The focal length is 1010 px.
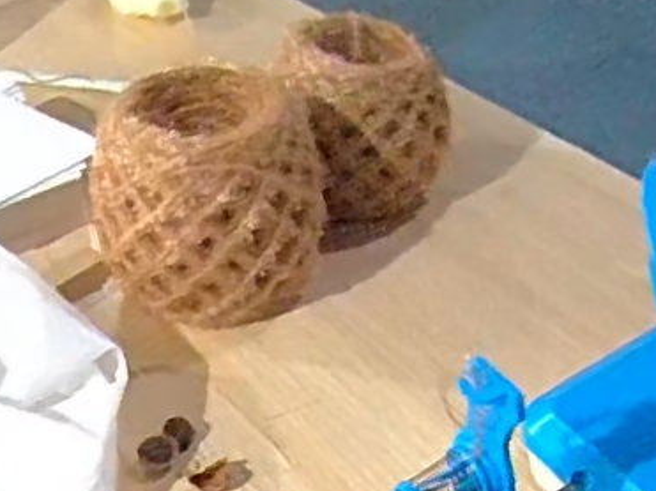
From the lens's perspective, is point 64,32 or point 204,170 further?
point 64,32

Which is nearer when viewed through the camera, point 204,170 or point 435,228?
point 204,170

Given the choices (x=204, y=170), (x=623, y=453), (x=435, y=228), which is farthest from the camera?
(x=435, y=228)

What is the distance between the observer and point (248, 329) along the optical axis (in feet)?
2.312

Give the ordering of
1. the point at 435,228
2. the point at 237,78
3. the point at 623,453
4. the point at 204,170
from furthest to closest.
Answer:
1. the point at 435,228
2. the point at 237,78
3. the point at 204,170
4. the point at 623,453

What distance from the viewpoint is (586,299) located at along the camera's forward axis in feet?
2.247

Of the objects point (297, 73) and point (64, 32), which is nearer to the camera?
point (297, 73)

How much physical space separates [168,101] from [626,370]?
348mm

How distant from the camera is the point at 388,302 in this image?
0.715 m

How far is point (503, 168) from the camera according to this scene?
2.708 feet

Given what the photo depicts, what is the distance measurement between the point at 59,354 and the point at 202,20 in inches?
22.73

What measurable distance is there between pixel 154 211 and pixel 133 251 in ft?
0.129

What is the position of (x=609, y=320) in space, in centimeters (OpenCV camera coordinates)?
(18.3, 4.9, 66.0)

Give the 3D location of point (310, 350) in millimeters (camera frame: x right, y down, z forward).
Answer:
(-12, 69, 667)

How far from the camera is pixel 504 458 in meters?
0.414

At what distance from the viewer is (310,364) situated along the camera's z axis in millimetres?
653

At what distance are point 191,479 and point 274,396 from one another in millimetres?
82

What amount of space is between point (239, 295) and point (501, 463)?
0.282m

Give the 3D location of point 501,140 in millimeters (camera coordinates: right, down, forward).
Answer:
(144, -88, 845)

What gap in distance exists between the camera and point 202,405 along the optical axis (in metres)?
0.622

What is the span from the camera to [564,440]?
0.523 metres

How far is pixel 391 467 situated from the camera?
0.577 metres

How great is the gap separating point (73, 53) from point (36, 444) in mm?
589
